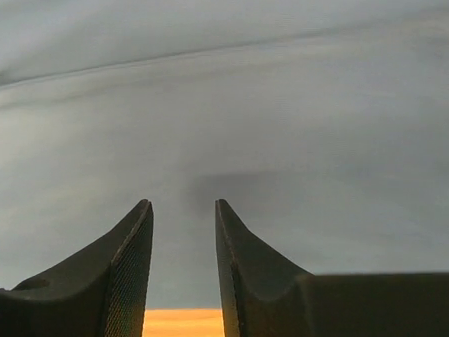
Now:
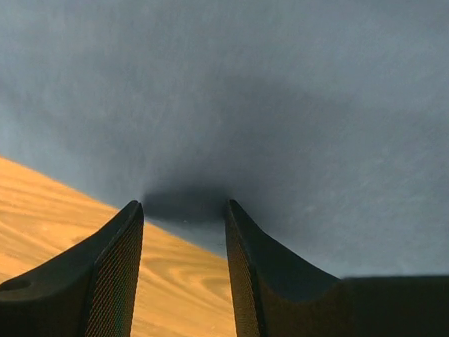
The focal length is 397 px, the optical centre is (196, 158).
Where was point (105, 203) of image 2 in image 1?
out of view
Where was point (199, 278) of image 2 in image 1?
out of view
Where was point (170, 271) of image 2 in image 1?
out of view
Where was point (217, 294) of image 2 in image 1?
out of view
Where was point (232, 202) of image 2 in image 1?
on the gripper
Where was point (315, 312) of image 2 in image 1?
on the gripper
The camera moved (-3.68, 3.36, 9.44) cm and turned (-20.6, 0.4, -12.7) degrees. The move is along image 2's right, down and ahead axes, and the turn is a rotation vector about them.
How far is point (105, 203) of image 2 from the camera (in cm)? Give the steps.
In image 1: out of view, so can't triangulate
Estimated depth ≈ 17.0 cm
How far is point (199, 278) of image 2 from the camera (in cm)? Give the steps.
In image 1: out of view, so can't triangulate
Estimated depth ≈ 17.7 cm
